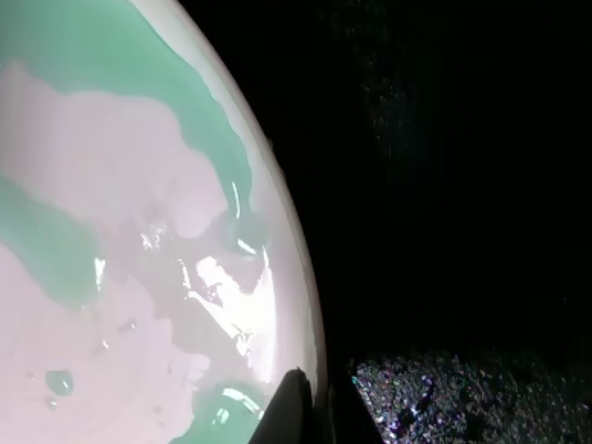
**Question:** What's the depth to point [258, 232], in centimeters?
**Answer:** 10.1 centimeters

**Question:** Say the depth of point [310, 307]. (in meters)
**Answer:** 0.099 meters

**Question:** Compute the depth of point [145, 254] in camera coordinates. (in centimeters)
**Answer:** 11.1 centimeters

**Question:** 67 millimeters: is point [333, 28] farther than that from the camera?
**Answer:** Yep

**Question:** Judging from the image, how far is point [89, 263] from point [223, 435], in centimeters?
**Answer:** 5.2 centimeters

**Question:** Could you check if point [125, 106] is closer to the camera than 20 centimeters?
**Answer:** Yep

